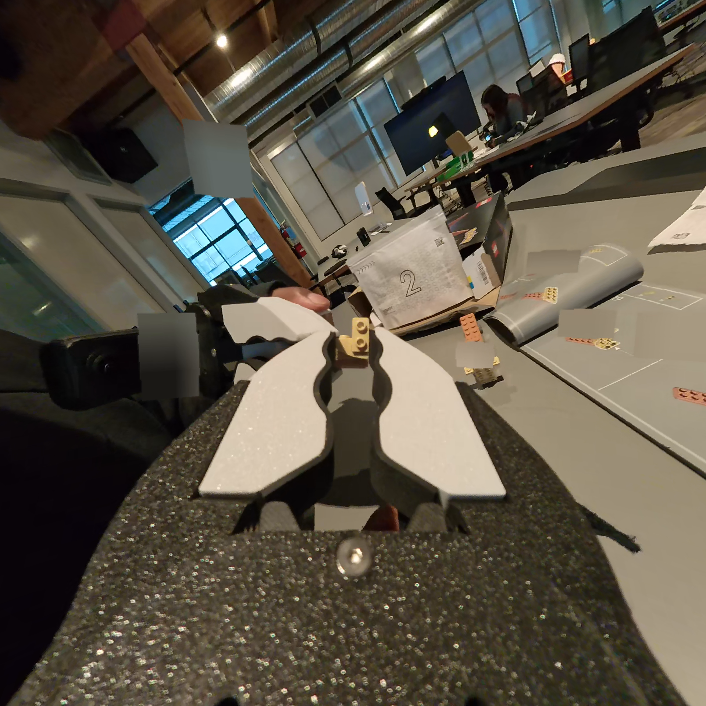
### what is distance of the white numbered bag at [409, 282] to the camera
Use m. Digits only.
0.473

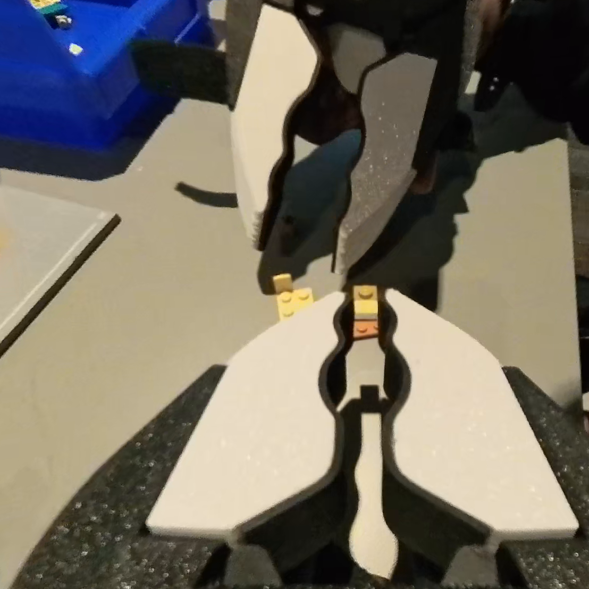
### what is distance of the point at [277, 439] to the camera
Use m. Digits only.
0.076

